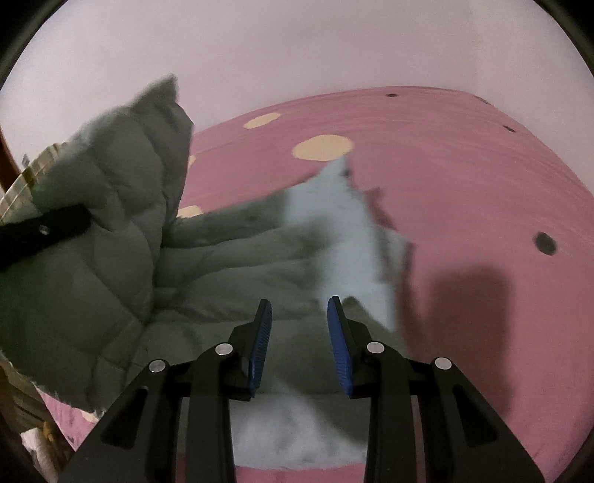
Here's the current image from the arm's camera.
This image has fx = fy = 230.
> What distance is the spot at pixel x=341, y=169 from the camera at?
~9.8 inches
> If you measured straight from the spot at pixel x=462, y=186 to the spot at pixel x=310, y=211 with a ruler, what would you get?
~7.6 inches
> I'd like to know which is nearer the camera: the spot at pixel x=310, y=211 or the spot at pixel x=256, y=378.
the spot at pixel x=256, y=378
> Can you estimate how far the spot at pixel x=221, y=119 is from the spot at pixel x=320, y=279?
~31.2 inches
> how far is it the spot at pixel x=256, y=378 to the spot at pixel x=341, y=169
~9.3 inches
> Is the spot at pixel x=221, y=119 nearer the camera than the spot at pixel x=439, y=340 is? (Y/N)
N
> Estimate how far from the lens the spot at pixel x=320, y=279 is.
~6.8 inches
